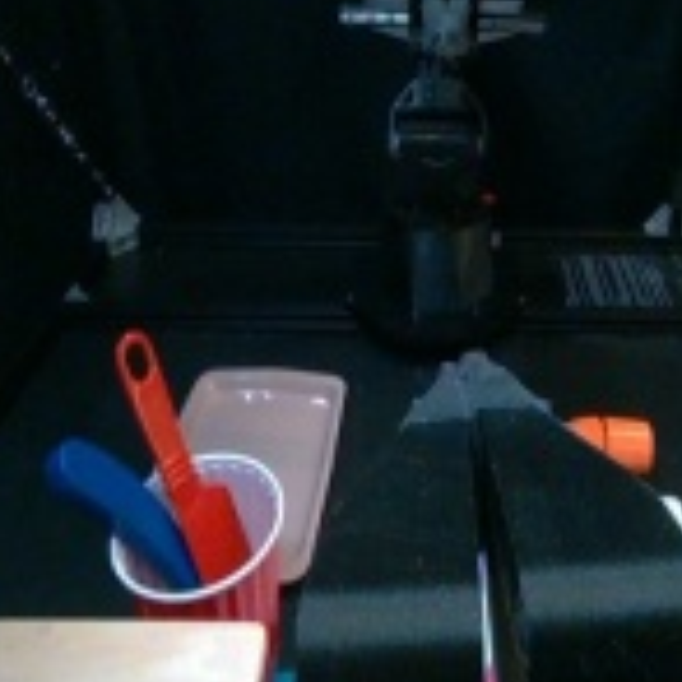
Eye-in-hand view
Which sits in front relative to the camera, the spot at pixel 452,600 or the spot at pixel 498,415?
Going with the spot at pixel 452,600.

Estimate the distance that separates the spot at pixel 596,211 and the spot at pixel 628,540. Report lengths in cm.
Roughly 82.6 cm in a straight line.

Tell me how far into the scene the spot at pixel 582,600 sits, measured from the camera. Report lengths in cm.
About 7.6 cm from the camera.

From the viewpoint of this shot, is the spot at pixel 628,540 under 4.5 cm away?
No.

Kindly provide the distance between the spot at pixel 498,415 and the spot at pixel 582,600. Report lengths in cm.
That's roughly 4.3 cm.

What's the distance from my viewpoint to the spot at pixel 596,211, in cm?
84.8 cm, roughly.

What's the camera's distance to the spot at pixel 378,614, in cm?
I'd estimate 7.5 cm.

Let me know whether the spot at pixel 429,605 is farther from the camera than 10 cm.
No.

